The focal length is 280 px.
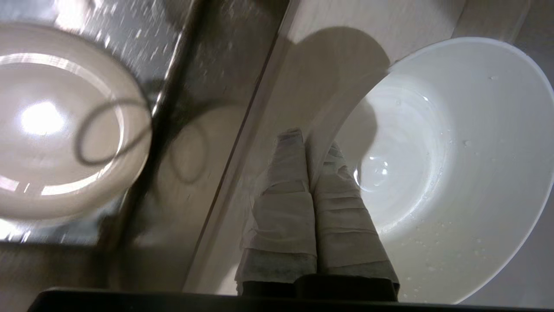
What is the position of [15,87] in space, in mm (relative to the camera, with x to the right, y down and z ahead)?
(-257, -67, 270)

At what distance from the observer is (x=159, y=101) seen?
341 mm

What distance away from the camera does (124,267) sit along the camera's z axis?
0.338m

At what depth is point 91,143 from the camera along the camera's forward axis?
317 millimetres

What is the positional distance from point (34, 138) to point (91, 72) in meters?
0.090

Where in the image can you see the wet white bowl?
(455,164)

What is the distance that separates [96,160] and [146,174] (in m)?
0.057

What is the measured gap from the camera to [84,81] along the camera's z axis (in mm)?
296

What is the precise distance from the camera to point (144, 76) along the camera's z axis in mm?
328

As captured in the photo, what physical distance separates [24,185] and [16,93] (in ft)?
0.316

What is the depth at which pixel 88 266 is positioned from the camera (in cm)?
33.0

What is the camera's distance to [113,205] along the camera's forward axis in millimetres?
339

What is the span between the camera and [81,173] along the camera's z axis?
0.316m

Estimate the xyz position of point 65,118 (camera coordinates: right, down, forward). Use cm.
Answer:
(-23.0, -4.1, 29.8)

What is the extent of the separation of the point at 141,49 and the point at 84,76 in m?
0.068
